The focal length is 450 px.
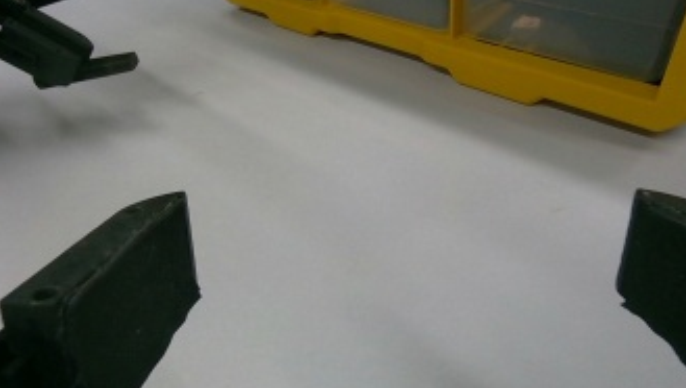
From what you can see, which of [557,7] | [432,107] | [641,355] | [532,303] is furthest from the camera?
[432,107]

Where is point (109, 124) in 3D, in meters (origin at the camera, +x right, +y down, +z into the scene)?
(-0.156, -0.047, 0.309)

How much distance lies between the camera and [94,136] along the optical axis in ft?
0.982

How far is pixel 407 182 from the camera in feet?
0.736

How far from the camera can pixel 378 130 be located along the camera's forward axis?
0.260m

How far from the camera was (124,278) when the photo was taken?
0.232 feet

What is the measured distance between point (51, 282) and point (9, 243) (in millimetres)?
216

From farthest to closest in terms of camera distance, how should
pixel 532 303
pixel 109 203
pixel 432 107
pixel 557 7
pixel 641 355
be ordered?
pixel 432 107 > pixel 109 203 > pixel 557 7 > pixel 532 303 > pixel 641 355

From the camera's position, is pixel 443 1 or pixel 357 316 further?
pixel 443 1

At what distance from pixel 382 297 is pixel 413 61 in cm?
19.1

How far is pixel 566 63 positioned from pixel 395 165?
0.353 ft

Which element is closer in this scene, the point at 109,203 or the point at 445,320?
the point at 445,320

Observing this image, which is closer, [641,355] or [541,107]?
[641,355]

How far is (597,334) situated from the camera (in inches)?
6.06

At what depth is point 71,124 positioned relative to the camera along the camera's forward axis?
31.6cm

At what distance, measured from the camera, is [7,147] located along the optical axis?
1.003 feet

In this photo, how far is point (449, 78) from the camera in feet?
0.951

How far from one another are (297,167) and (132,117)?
139mm

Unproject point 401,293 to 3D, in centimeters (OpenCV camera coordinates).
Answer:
(2.3, 3.9, 17.9)

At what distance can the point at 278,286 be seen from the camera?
190 millimetres

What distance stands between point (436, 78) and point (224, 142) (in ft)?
0.463

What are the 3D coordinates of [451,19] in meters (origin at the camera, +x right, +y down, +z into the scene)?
(0.065, -0.105, 0.266)

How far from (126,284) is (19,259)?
197 mm
